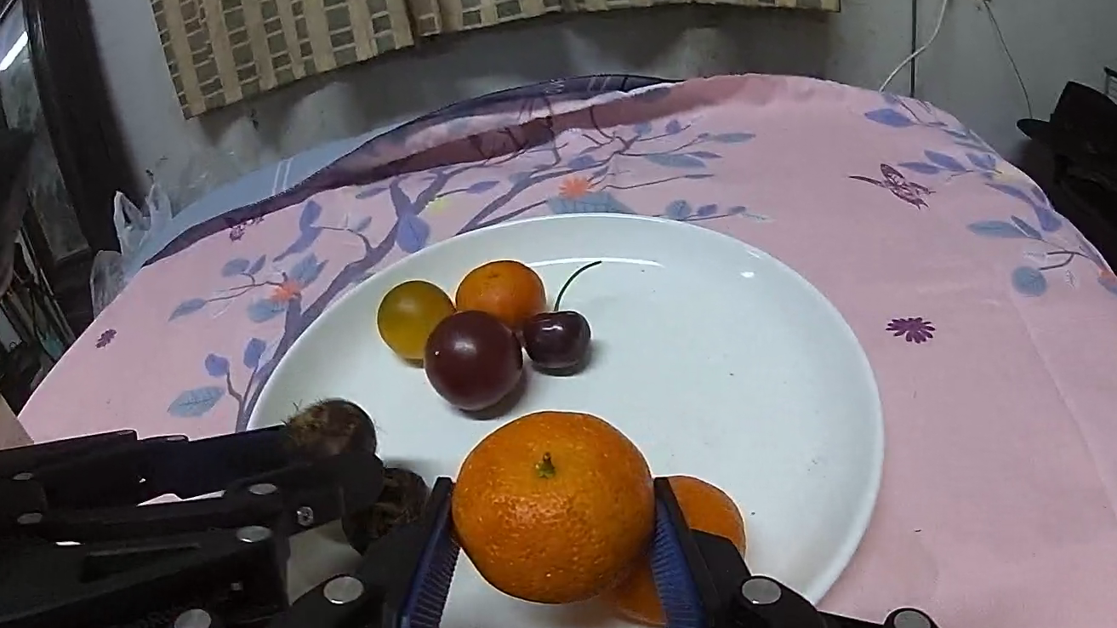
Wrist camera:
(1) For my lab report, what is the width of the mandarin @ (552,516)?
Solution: Something like 1.6 in.
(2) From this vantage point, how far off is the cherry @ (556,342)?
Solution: The depth is 8.9 in.
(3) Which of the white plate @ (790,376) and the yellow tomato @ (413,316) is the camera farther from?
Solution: The yellow tomato lies farther out.
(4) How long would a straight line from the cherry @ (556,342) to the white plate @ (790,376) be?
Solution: It's about 4.0 in.
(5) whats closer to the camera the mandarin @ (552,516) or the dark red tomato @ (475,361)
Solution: the mandarin
